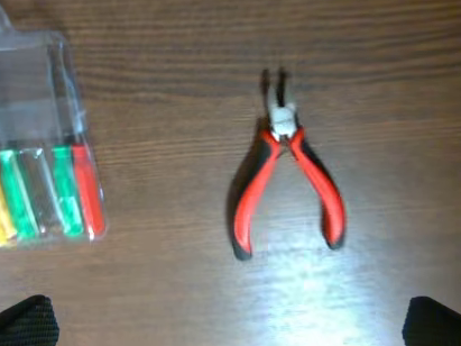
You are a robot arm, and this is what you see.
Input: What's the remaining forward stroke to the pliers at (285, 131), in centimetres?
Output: 12.8
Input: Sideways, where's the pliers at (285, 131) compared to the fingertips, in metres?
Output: right: 0.031
